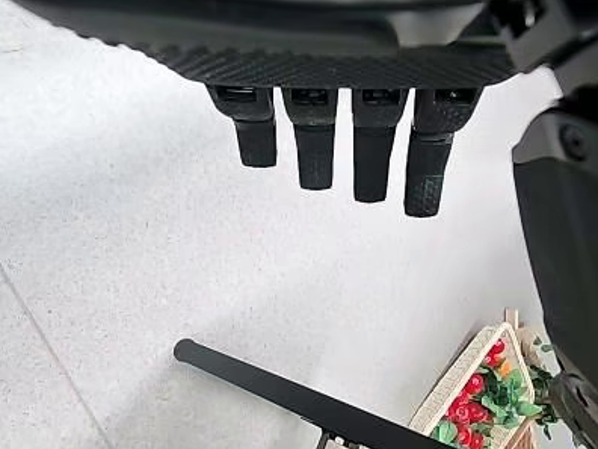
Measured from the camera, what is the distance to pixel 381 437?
40.3cm

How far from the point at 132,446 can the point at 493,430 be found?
87.8cm

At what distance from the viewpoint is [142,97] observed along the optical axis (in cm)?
64.0

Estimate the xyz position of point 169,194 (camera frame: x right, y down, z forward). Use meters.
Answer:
(-0.183, -0.043, 0.671)

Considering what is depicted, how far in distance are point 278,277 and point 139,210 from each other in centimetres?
26.8

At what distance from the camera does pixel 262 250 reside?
30.78 inches

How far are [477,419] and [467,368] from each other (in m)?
0.12

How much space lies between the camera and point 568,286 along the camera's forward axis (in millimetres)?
71

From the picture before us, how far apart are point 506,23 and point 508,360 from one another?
127.8 cm

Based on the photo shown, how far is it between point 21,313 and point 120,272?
11.6 cm

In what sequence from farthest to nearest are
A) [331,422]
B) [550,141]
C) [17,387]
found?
1. [17,387]
2. [331,422]
3. [550,141]

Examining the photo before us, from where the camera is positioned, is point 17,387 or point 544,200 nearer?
point 544,200

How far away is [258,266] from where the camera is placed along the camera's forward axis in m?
0.78

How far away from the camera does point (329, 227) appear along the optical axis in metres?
0.89

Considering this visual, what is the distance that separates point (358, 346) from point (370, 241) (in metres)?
0.23

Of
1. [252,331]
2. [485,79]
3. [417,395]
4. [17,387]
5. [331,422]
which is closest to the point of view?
[485,79]

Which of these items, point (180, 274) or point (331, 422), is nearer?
point (331, 422)

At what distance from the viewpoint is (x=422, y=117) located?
132 mm

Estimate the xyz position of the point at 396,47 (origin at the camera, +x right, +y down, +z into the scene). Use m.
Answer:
(0.014, -0.025, 0.064)

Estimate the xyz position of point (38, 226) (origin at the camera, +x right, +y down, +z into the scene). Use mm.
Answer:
(-303, 2, 563)

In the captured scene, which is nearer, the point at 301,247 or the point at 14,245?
the point at 14,245

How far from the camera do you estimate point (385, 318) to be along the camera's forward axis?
3.347 feet

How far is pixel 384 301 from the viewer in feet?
3.33
